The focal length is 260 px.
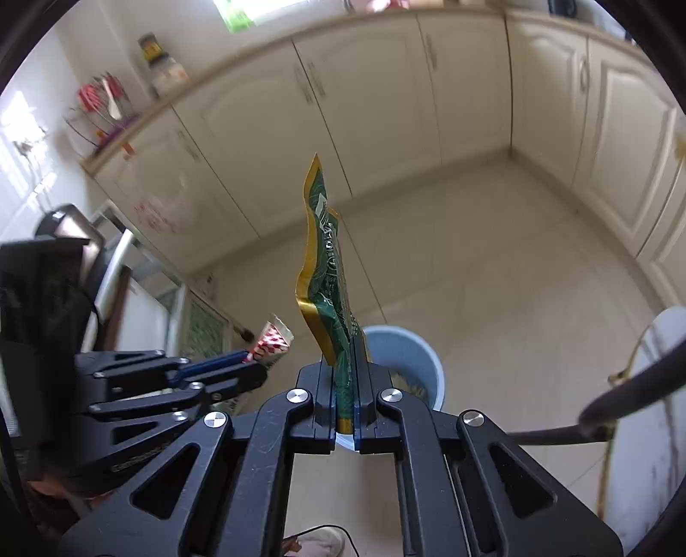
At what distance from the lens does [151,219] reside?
35.40 inches

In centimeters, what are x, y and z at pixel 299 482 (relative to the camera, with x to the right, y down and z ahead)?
(-11.6, 58.7, 58.2)

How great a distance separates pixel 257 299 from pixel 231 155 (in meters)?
0.576

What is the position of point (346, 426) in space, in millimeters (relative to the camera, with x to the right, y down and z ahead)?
(2, 50, 78)

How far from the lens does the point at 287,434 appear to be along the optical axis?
0.063 m

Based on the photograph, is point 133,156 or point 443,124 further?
point 443,124

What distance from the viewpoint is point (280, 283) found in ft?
3.479

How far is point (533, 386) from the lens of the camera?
55.0 centimetres

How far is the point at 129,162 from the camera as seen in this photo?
0.684m

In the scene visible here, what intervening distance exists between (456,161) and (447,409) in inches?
42.13

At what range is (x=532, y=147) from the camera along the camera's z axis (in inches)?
35.50

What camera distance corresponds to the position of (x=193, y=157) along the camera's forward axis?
2.561 feet

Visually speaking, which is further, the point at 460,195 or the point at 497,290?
the point at 460,195

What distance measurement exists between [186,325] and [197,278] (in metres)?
0.630

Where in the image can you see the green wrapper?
[328,274]

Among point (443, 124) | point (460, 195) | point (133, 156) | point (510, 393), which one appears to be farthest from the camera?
point (460, 195)

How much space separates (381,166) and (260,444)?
1.124 metres

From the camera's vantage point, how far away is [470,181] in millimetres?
1118
